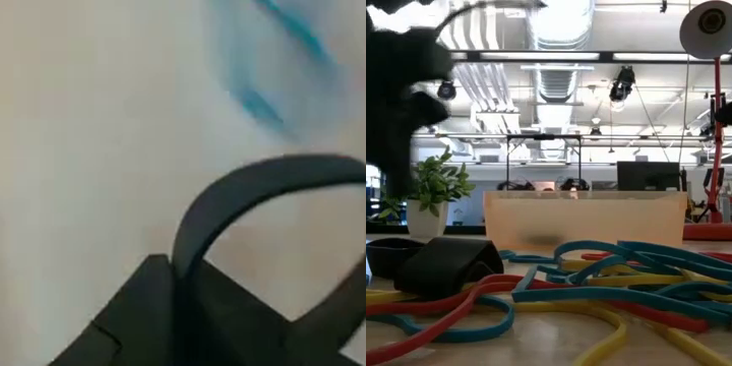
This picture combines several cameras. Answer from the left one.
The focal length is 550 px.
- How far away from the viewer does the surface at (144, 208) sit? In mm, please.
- 169mm
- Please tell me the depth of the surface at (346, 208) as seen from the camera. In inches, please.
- 6.4in
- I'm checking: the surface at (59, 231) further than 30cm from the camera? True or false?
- False
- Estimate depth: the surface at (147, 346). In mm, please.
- 68mm
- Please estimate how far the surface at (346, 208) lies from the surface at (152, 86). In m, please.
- 0.068m
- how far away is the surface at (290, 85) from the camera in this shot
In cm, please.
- 16.4cm
